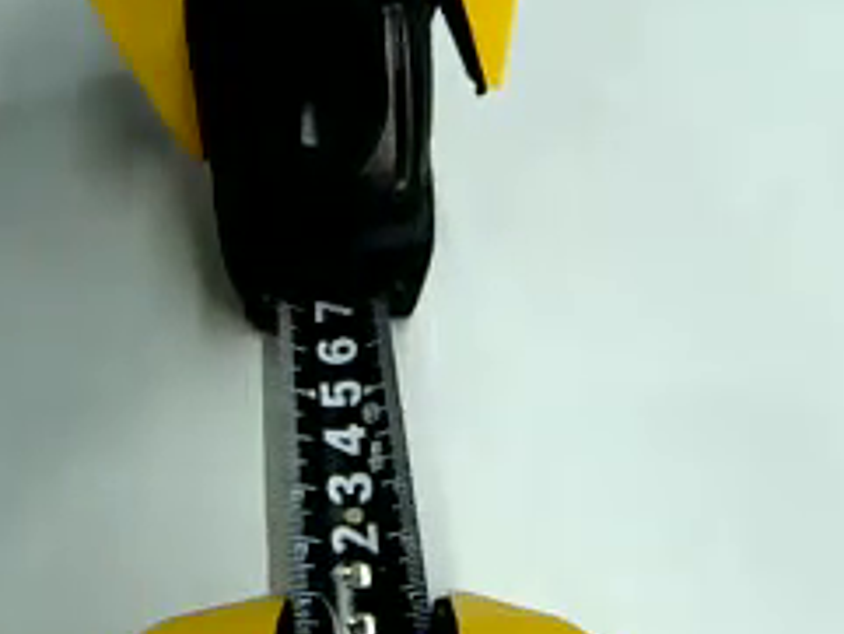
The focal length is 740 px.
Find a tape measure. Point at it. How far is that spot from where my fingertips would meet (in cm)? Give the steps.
Where the fingertips would meet: at (384, 573), depth ≈ 12.5 cm
Tape measure: at (337, 436), depth ≈ 13.7 cm
Forward = object depth - fingertip depth = 13.7 - 12.5 = 1.2 cm
Right of the fingertips ≈ -0.9 cm
Down from the fingertips ≈ -2.3 cm
Distance = √(forward² + right² + down²) = √(1.2² + (-0.9)² + (-2.3)²) = 2.7 cm
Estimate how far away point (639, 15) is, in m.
0.251
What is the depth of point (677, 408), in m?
0.154
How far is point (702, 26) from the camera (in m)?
0.250
